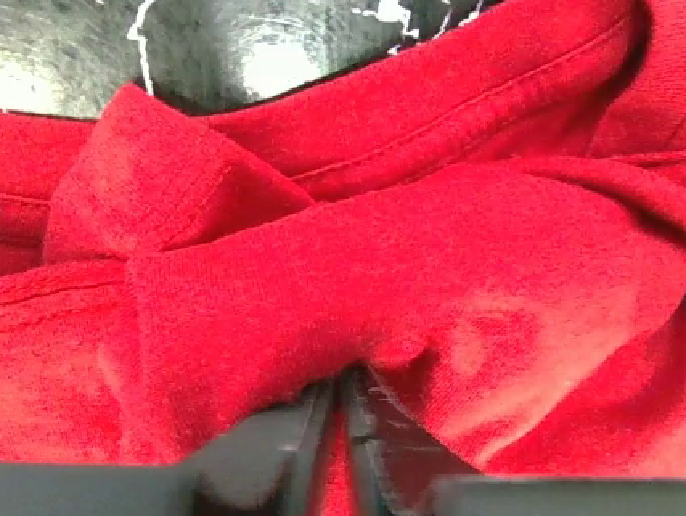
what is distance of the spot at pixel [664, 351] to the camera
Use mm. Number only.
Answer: 154
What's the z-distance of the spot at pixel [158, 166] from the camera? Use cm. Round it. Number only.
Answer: 12
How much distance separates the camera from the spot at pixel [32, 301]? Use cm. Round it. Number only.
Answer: 11
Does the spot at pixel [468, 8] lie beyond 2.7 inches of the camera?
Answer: Yes.
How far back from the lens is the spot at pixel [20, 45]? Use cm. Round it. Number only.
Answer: 12
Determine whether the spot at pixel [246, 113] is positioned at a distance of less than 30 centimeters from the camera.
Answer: Yes.
